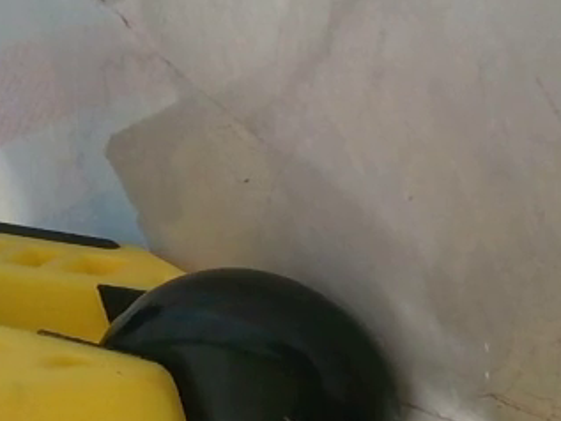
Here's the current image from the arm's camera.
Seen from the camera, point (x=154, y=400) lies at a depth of nine centimetres.
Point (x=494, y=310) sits eight centimetres from the camera.
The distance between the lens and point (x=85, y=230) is seventeen centimetres.
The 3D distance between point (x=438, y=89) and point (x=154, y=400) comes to five centimetres.
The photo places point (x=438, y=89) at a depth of eight centimetres.
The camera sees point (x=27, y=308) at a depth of thirteen centimetres.
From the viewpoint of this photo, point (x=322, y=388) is ten centimetres away.
